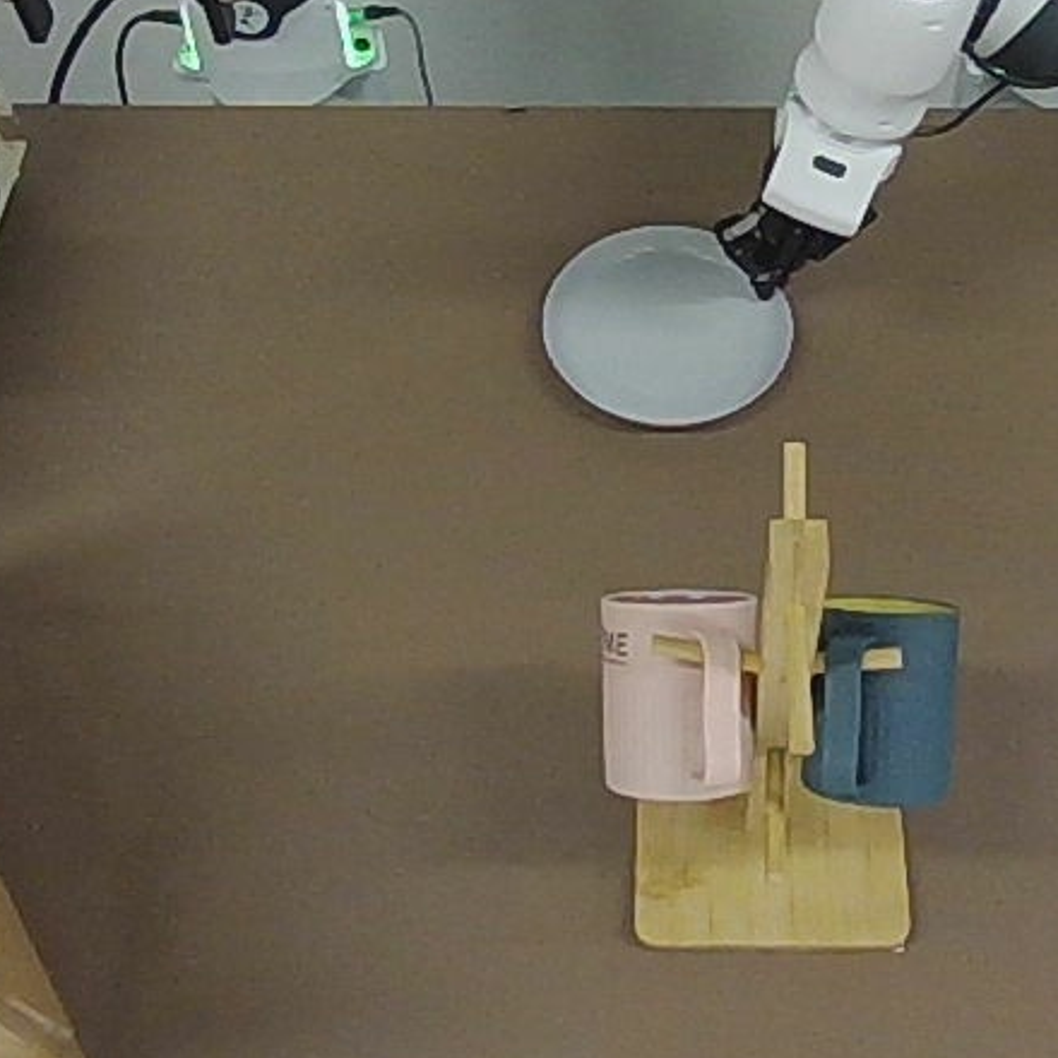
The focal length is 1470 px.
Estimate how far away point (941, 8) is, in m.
0.844
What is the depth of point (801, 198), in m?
0.927
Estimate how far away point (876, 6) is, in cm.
85.0
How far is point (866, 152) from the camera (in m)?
0.939
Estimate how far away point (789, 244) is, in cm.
105.2
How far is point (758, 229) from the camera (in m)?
1.036
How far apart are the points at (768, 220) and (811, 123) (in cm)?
10.9
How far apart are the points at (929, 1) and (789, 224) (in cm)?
24.0
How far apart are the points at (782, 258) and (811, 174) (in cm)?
14.5
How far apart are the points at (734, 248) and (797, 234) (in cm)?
4.6
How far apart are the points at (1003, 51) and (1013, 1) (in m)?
0.036
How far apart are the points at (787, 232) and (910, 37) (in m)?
0.220
